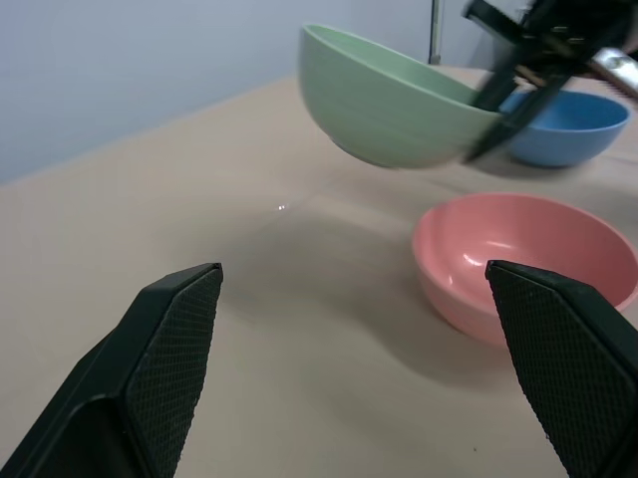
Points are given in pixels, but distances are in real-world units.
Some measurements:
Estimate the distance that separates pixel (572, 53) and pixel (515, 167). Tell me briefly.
From pixel (572, 53) to pixel (515, 167) it is 25.2 cm.
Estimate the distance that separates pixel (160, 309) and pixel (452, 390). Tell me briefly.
From pixel (160, 309) to pixel (452, 390) it is 20.4 cm.
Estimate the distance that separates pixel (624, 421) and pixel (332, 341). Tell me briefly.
From pixel (624, 421) to pixel (332, 341) it is 21.6 cm.
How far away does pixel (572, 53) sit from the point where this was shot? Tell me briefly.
Pixel (572, 53) lies at roughly 20.6 cm from the camera.
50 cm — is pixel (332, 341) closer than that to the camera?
yes
